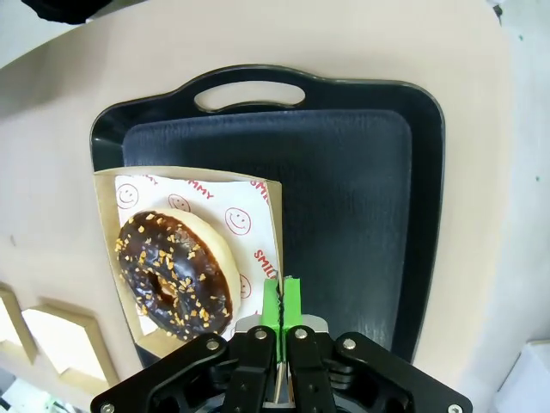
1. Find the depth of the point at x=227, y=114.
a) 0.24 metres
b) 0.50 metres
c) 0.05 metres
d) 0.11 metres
a) 0.24 metres
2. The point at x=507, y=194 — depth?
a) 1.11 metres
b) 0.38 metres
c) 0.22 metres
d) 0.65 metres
c) 0.22 metres
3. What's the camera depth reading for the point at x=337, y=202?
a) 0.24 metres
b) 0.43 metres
a) 0.24 metres
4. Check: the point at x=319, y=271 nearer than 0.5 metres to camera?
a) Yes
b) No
a) Yes
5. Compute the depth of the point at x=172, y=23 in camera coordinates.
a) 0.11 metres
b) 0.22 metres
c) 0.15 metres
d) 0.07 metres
b) 0.22 metres
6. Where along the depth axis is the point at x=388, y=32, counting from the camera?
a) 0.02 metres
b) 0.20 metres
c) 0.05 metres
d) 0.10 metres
b) 0.20 metres
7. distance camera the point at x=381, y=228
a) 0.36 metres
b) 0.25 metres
b) 0.25 metres
